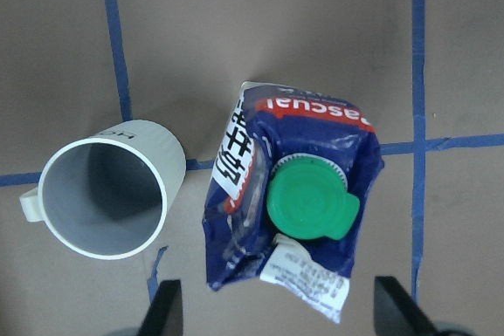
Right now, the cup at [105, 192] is 230 millimetres from the gripper tips.
